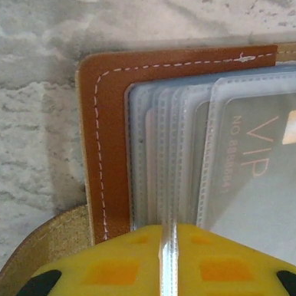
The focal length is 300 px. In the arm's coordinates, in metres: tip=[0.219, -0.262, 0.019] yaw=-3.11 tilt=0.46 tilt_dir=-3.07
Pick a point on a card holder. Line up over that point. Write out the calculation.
Card holder: at (107, 143)
Where the gripper would land: (155, 222)
Gap right in the image: about -0.015 m
Gap up in the image: about 0.036 m
Image right, in the arm's axes = (cos(yaw), sin(yaw)) = (cos(-3.11), sin(-3.11)) = (-1.000, -0.032)
Image up, in the arm's axes = (-sin(yaw), cos(yaw)) = (0.032, -1.000)
Move = gap right * image right + gap up * image up = -0.015 * (-1.000, -0.032) + 0.036 * (0.032, -1.000) = (0.016, -0.036) m
Target = tip + move = (0.219, -0.262) + (0.016, -0.036) = (0.235, -0.298) m
Distance to move = sqrt(0.016^2 + (-0.036)^2) = 0.039 m
Lined up before the move (within 0.02 m)? 0.039 >= 0.02, so no
